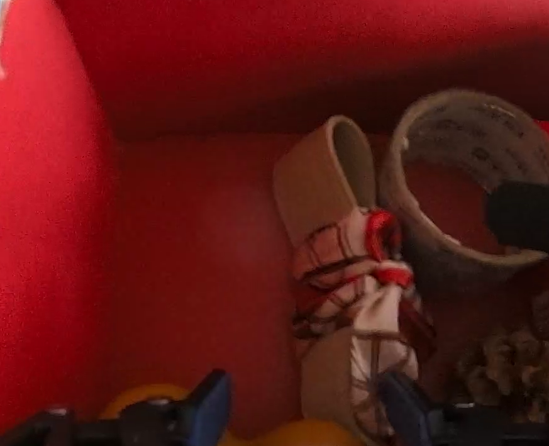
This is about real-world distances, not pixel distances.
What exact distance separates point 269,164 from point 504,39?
0.421 feet

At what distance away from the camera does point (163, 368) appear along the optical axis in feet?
0.649

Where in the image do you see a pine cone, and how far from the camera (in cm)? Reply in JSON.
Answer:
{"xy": [511, 370], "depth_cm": 16.5}

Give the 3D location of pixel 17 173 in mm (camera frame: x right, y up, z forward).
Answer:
(-76, 16, 123)

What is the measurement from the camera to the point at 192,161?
23.6 cm

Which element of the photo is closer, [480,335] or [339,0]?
[339,0]

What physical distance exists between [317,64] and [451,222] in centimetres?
10.5

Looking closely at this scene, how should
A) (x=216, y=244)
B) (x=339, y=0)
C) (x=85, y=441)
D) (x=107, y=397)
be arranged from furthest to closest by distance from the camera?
(x=216, y=244), (x=107, y=397), (x=339, y=0), (x=85, y=441)

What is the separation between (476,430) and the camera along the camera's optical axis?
84 mm

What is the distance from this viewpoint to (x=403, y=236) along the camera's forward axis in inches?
6.93

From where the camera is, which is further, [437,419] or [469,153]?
[469,153]

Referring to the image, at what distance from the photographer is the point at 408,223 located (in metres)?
0.170

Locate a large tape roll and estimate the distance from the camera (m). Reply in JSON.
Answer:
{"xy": [472, 175], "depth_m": 0.236}

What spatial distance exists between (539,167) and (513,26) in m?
0.067

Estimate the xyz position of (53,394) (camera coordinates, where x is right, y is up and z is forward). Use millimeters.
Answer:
(-74, -54, 134)

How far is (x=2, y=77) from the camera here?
111 mm

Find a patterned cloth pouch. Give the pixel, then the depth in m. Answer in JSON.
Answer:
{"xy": [360, 303], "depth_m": 0.163}

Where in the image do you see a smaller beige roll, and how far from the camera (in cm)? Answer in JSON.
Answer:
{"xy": [327, 169], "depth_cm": 18.8}

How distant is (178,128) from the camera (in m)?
0.232

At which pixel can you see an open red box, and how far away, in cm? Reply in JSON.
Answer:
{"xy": [1, 200], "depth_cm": 11.2}

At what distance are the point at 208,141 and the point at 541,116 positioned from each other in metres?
0.180

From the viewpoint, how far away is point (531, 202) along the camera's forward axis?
106mm
